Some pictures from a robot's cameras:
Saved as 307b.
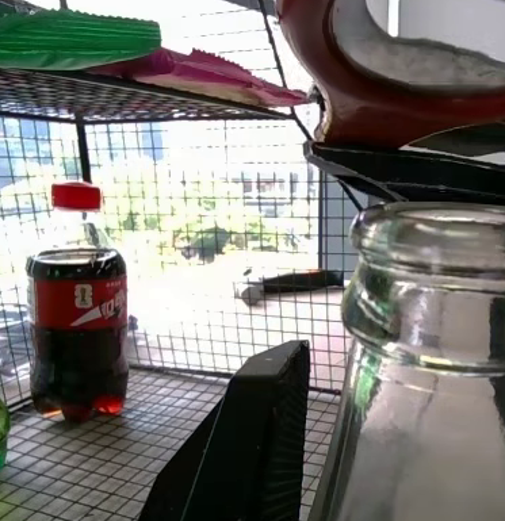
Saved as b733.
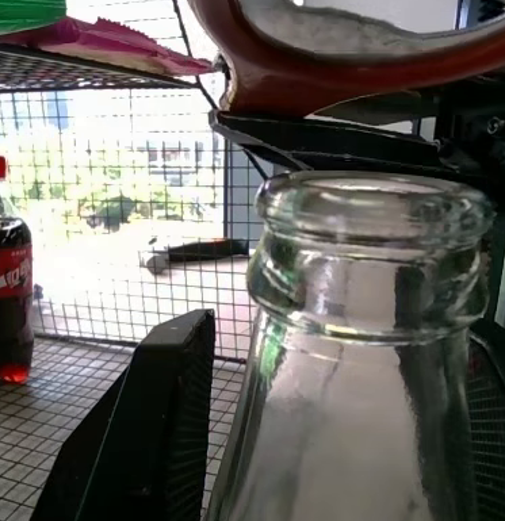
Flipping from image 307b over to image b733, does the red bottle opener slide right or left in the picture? Left.
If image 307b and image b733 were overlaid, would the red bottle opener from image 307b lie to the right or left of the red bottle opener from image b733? Right.
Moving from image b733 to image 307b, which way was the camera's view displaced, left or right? Left.
